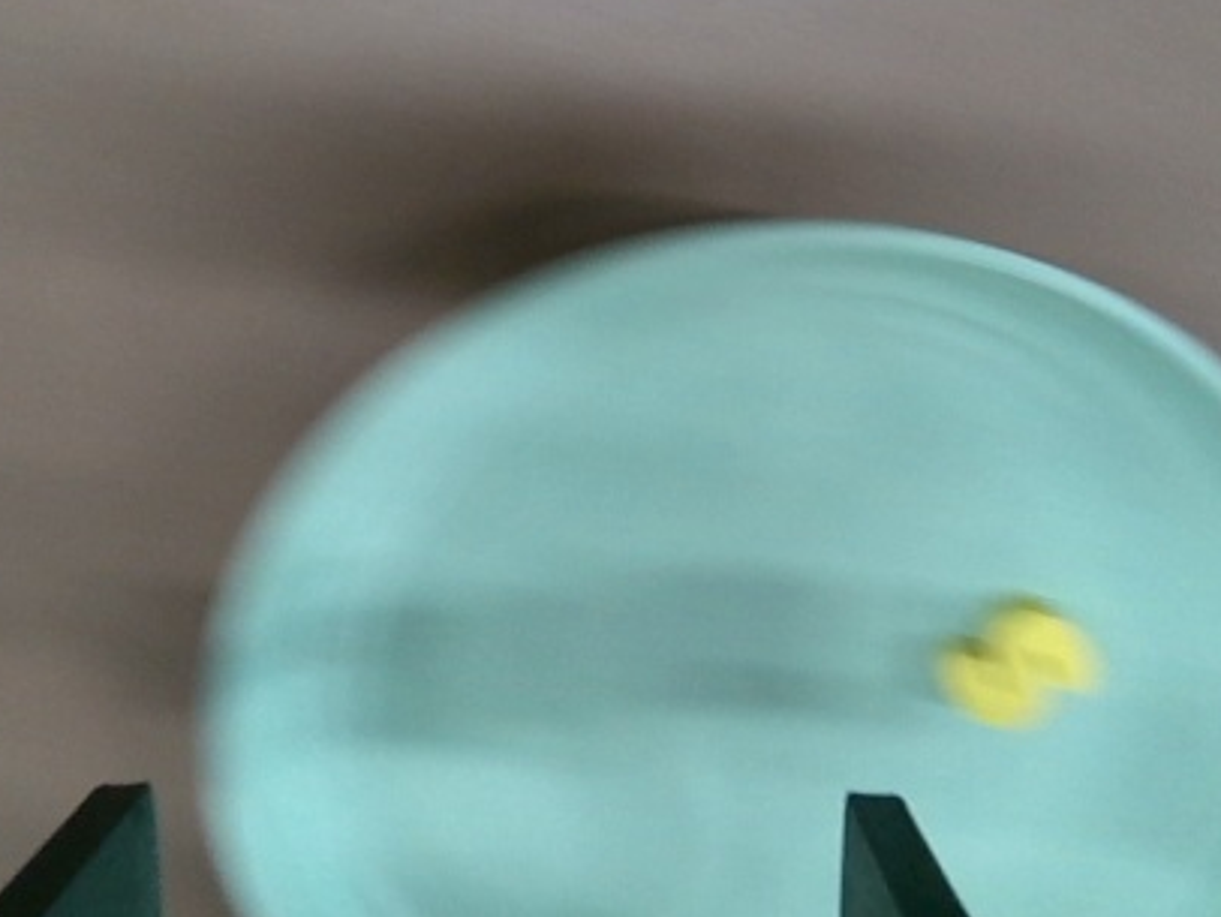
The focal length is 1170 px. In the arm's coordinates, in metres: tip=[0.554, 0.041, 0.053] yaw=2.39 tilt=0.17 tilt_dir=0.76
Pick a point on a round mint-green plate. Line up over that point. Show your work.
Round mint-green plate: pixel (612, 590)
Spot straight below the gripper: (528, 648)
Error right in the image ≈ 0.015 m
Error up in the image ≈ 0.012 m
Image right, in the arm's axes = (cos(yaw), sin(yaw)) = (cos(2.39), sin(2.39)) = (-0.731, 0.683)
Image up, in the arm's axes = (-sin(yaw), cos(yaw)) = (-0.683, -0.731)
Move = error right × image right + error up × image up = 0.015 × (-0.731, 0.683) + 0.012 × (-0.683, -0.731) = (-0.019, 0.001) m
Goal = tip + move = (0.554, 0.041) + (-0.019, 0.001) = (0.535, 0.042) m
Distance to move = √((-0.019)² + 0.001²) = 0.019 m
Lined up before the move (within 0.02 m)? 0.019 < 0.02, so yes
